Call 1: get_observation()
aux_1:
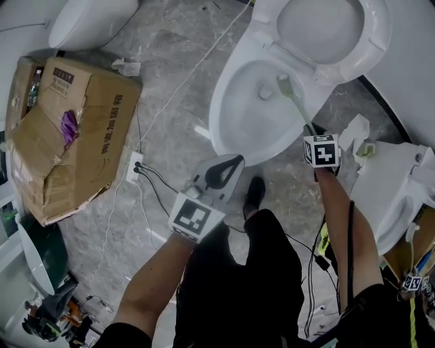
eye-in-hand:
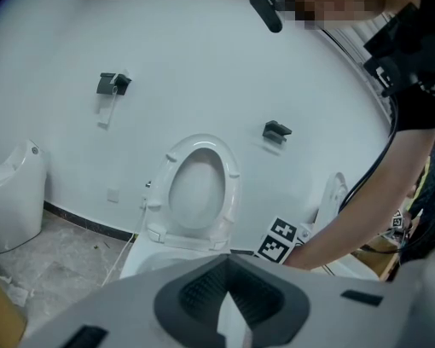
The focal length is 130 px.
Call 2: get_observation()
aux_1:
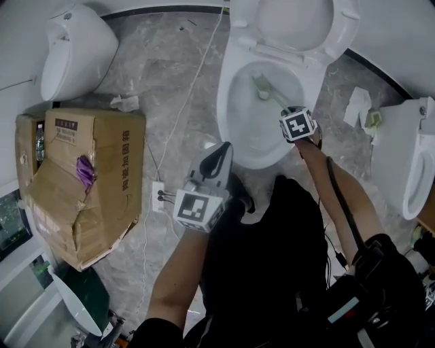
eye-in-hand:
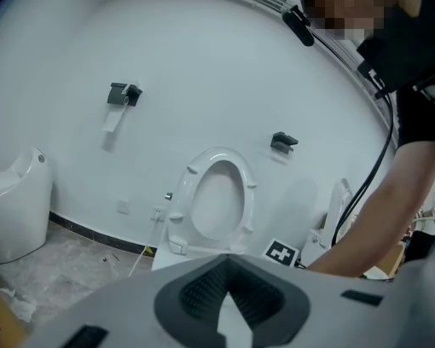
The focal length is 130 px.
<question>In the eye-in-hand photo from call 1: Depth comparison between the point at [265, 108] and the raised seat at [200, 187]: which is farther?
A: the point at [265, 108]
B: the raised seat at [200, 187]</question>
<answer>A</answer>
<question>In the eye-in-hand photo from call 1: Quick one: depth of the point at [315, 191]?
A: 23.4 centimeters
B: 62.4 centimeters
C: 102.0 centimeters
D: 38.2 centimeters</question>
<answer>C</answer>
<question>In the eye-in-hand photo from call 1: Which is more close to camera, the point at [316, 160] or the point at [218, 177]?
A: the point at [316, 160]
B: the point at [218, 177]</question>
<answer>B</answer>
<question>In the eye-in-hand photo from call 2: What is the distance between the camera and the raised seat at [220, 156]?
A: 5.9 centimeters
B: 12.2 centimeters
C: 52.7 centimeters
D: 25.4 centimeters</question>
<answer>C</answer>
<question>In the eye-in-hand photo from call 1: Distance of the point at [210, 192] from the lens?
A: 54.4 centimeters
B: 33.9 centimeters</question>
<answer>A</answer>
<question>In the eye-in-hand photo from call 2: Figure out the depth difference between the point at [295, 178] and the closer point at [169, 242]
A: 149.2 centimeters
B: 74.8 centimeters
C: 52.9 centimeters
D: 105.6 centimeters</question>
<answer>C</answer>
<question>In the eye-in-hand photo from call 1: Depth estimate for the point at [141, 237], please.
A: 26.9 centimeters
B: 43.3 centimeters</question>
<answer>B</answer>
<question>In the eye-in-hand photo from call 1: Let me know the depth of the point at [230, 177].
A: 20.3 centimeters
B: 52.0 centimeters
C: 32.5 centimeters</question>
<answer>B</answer>
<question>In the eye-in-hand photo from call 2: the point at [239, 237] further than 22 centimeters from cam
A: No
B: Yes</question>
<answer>B</answer>
